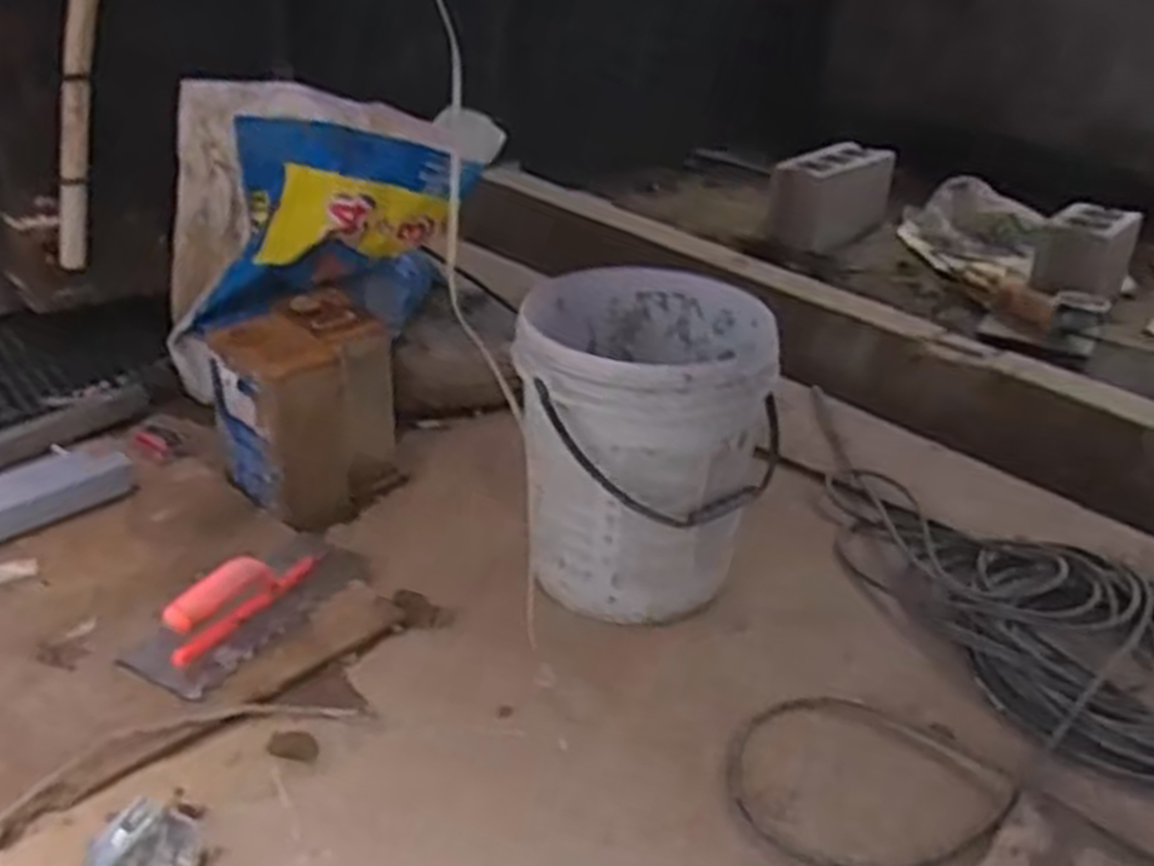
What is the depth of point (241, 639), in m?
1.14
